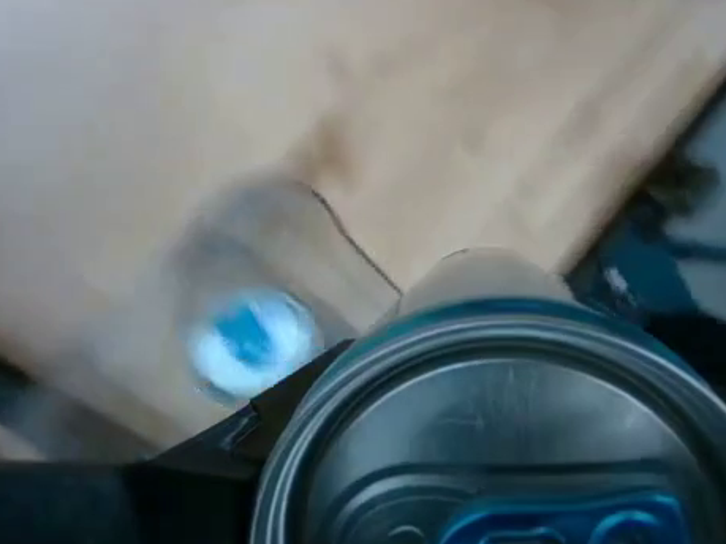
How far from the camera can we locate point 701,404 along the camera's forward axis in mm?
64

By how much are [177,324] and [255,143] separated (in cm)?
12.7

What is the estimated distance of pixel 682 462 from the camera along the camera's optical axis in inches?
2.47

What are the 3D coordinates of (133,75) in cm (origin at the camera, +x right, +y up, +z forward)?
(-12.9, 11.1, 30.3)

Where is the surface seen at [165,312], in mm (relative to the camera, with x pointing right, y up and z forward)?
(-124, -26, 337)

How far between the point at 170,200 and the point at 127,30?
0.312 feet

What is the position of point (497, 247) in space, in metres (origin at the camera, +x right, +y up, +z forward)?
(0.112, 0.020, 0.414)

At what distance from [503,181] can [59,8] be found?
1.003ft

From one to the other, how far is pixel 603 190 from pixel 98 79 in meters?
0.396

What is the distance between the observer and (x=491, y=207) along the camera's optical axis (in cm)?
40.8

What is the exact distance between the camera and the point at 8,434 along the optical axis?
320mm

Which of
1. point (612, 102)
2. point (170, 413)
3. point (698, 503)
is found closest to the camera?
point (698, 503)

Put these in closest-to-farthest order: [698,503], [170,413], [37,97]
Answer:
[698,503]
[37,97]
[170,413]

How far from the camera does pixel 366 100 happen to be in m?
0.354

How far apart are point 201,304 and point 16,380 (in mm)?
105

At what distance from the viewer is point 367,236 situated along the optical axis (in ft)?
1.233

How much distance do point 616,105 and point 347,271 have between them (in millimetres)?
284

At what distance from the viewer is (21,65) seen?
28.4 centimetres

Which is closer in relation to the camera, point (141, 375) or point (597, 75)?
point (141, 375)

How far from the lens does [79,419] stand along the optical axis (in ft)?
1.091

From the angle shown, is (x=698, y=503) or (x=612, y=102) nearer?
(x=698, y=503)

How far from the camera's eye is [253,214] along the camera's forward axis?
343 millimetres
